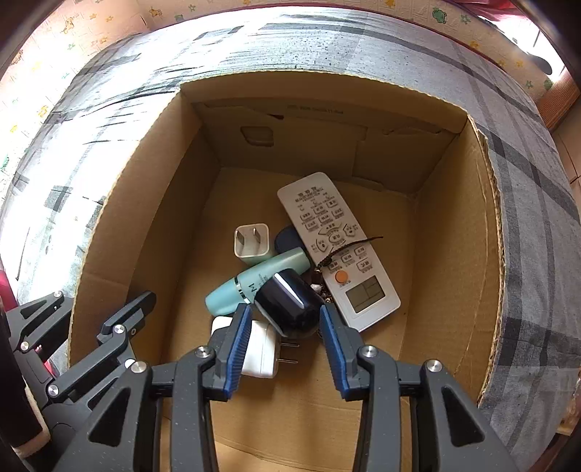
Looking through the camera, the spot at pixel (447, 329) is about 99 millimeters away.
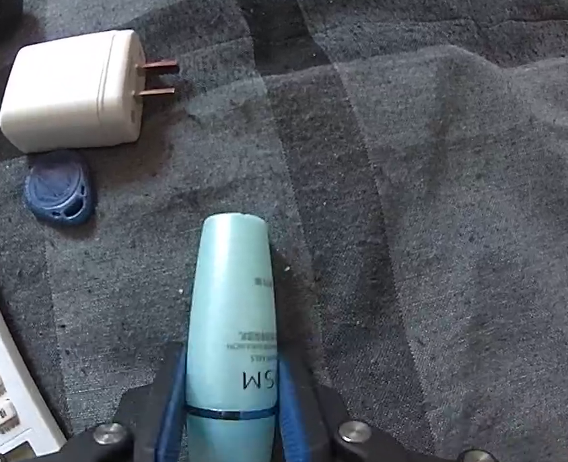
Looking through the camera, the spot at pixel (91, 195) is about 130 millimeters away.
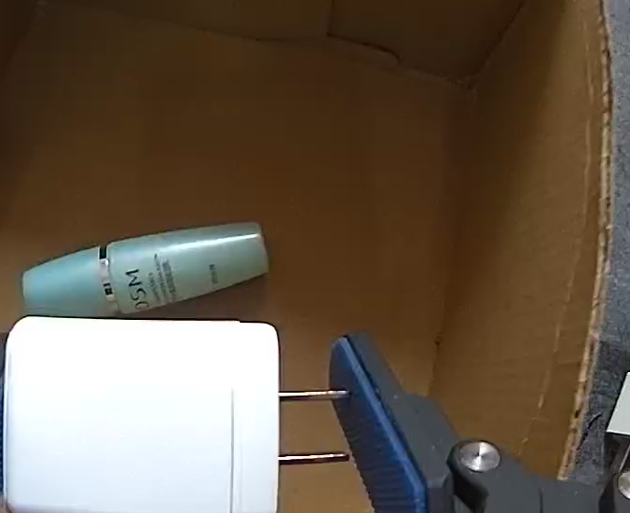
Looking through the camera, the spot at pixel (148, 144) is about 221 millimeters away.
